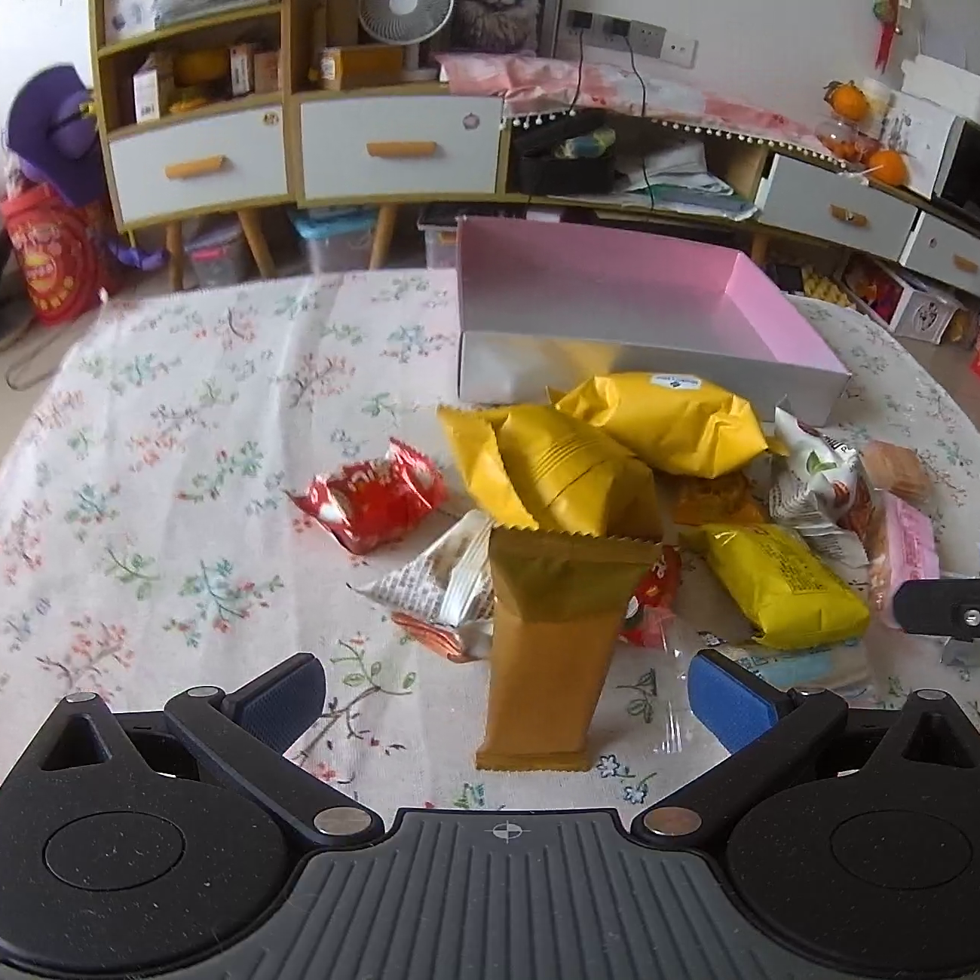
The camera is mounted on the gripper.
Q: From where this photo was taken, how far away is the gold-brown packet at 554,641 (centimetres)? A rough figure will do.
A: 15 centimetres from the camera.
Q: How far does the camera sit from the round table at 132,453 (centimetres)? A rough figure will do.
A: Approximately 28 centimetres.
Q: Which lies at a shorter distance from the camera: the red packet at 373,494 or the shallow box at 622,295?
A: The red packet, it seems.
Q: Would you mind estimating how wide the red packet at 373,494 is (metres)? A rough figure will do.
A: I'd estimate 0.04 metres.
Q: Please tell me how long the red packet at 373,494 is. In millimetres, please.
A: 60 millimetres end to end.
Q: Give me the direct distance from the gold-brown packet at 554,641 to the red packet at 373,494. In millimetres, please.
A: I get 122 millimetres.
